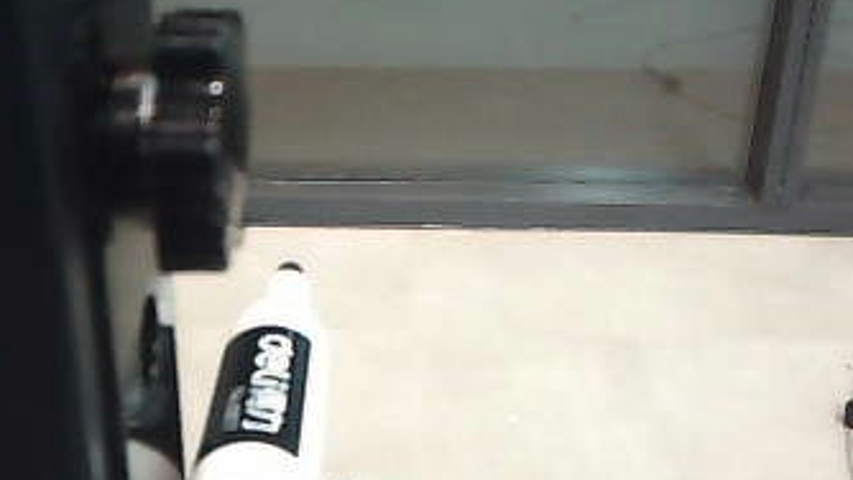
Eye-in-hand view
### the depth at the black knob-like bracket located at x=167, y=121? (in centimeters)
Roughly 9.0cm.

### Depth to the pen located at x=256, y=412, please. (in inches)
That's 5.3in.

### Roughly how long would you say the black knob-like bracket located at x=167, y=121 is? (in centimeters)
2.1cm.

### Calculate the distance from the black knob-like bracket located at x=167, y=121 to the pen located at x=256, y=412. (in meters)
Roughly 0.056m.

